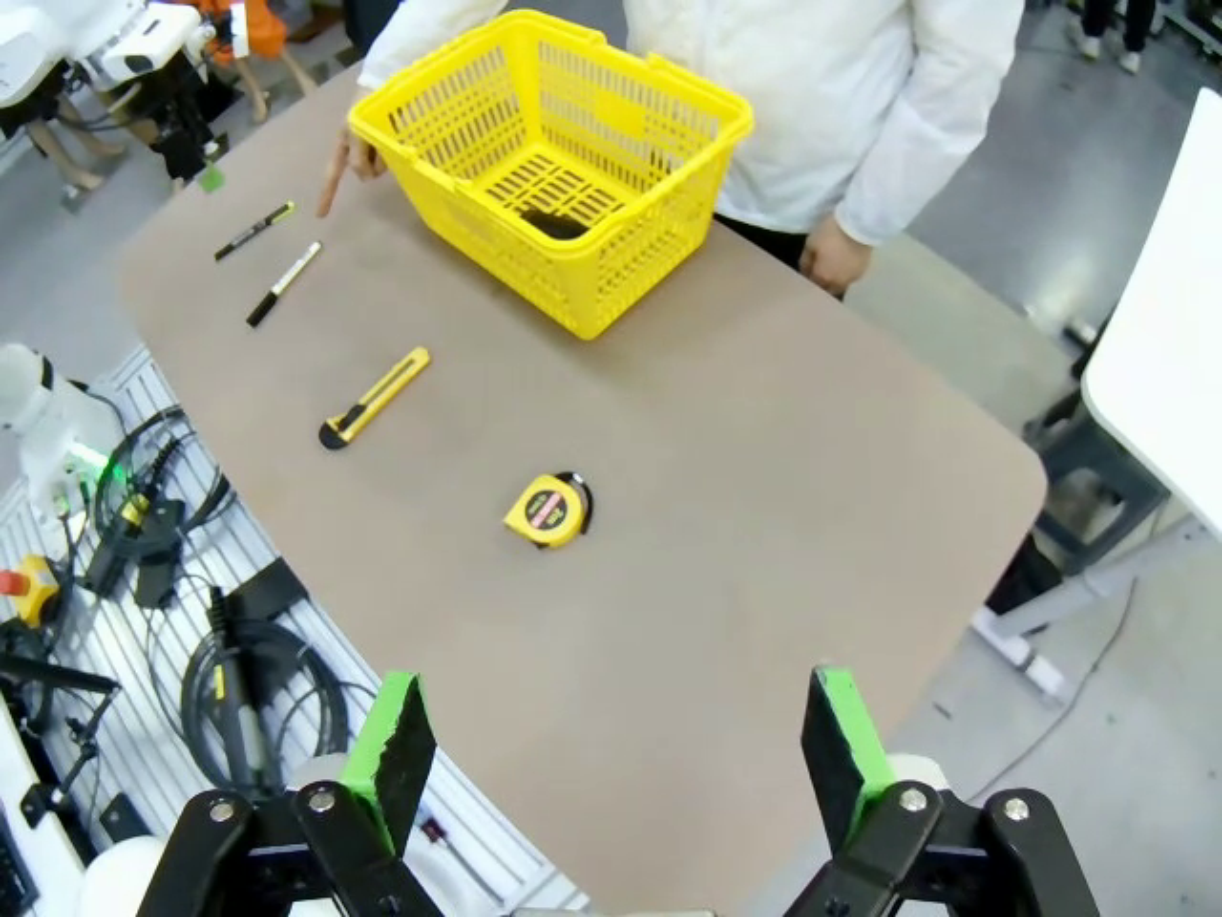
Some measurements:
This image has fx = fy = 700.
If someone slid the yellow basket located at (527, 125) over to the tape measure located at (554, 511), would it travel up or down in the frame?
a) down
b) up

a)

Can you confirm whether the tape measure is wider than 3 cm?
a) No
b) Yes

b)

